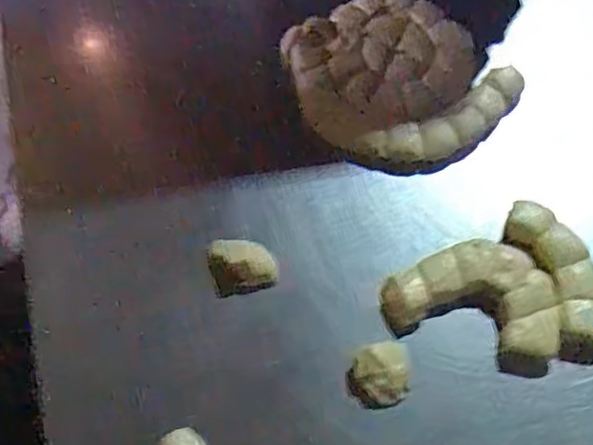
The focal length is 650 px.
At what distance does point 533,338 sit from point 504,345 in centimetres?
2.6

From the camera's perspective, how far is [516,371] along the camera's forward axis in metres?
0.559

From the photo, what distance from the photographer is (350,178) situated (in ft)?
2.104

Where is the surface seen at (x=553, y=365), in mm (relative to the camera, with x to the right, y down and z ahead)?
(223, 124, 555)

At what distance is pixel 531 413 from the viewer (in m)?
0.545

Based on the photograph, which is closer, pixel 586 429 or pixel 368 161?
pixel 586 429

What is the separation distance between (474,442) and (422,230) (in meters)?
0.199

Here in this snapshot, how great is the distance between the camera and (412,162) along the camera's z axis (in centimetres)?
66.8

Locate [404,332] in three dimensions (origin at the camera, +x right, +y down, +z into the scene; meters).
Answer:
(0.098, 0.099, 0.580)

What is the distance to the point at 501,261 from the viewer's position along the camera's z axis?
0.584 meters

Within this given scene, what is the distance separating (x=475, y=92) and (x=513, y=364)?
0.930 feet

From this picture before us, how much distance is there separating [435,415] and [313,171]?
254 millimetres

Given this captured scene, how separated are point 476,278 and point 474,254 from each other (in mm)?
23

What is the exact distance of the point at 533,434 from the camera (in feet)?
1.766

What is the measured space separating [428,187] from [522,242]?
105 mm

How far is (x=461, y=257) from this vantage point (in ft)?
1.929

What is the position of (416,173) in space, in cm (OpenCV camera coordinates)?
(12.3, -5.0, 65.6)

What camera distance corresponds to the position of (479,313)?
0.575m

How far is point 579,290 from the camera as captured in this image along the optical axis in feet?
1.852

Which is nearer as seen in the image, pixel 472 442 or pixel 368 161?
pixel 472 442

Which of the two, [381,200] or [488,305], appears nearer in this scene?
[488,305]
